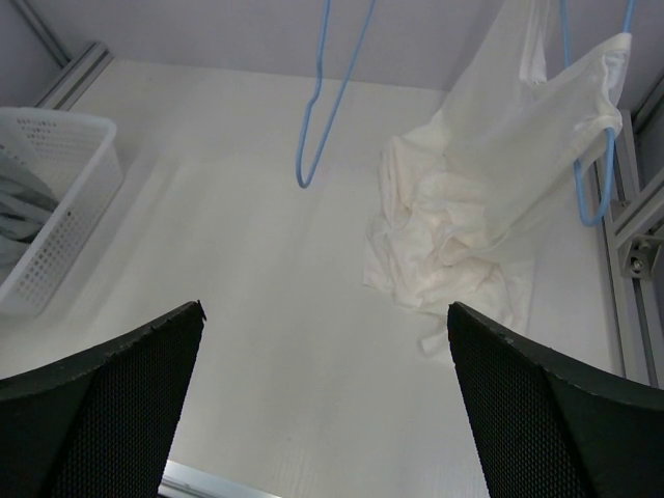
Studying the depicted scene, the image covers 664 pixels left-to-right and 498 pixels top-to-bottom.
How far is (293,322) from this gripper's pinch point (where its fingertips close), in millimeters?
411

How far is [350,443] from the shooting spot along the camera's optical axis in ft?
1.534

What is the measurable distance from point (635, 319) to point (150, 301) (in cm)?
63.1

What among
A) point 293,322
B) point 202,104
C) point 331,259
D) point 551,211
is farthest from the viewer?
point 202,104

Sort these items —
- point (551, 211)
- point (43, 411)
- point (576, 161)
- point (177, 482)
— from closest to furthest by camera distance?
point (43, 411)
point (576, 161)
point (551, 211)
point (177, 482)

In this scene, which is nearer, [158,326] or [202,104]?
[158,326]

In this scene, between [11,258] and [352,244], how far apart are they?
479 mm

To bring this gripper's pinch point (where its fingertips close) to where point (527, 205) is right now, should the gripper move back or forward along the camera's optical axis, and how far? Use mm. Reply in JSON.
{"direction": "forward", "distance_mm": 189}

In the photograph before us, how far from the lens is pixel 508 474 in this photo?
0.100 metres

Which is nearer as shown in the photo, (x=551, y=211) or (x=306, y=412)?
(x=551, y=211)

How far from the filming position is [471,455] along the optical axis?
1.477 ft

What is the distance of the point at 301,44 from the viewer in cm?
75.4

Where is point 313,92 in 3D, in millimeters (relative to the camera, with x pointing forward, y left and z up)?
(785, 35, 309)

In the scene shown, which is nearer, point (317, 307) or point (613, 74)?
point (613, 74)

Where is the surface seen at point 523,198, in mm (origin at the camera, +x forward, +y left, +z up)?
(345, -163, 46)

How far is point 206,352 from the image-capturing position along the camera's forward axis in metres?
0.539

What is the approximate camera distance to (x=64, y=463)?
74 mm

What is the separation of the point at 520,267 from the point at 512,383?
0.495 meters

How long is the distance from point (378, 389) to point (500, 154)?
1.000 ft

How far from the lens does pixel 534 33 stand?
40.1cm

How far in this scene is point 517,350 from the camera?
9.9 cm

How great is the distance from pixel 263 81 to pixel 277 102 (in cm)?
7.6

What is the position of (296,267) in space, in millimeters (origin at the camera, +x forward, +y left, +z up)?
(593, 52, -21)

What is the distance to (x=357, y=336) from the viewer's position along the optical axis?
20.91 inches

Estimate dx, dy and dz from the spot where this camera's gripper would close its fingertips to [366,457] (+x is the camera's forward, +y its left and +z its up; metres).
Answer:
(0.310, -0.043, -0.212)

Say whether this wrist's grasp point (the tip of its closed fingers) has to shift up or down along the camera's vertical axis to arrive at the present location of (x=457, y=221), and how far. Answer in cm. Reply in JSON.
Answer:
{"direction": "up", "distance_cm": 5.9}

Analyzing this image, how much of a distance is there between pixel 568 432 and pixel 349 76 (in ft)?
2.620
